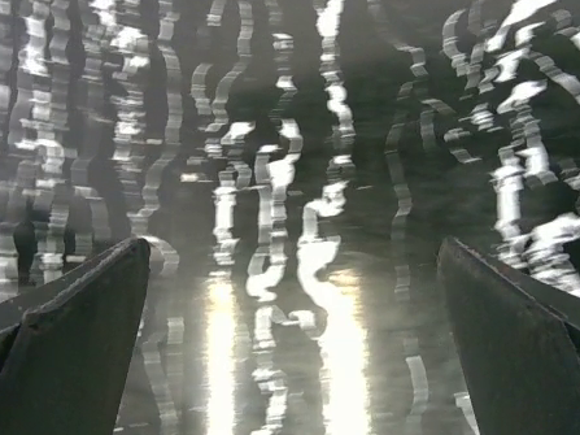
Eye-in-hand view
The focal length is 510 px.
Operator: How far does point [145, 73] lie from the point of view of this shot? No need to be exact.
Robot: Maybe 41cm.
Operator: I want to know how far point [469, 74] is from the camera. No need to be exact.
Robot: Estimated at 29cm.
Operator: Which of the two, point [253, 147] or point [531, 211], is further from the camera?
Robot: Point [253, 147] sits farther back.
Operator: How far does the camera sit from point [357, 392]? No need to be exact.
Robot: It's about 31cm away.
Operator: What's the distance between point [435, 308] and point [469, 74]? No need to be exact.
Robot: About 14cm.
